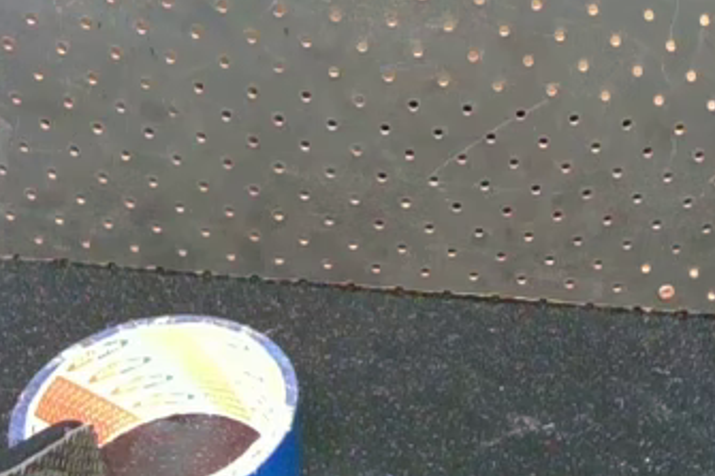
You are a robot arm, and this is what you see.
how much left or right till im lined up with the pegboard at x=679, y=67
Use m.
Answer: 0.099 metres to the right
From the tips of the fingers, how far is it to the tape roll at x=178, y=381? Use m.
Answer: 0.220 metres
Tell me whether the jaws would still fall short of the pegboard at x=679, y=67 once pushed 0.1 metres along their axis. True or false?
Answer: true
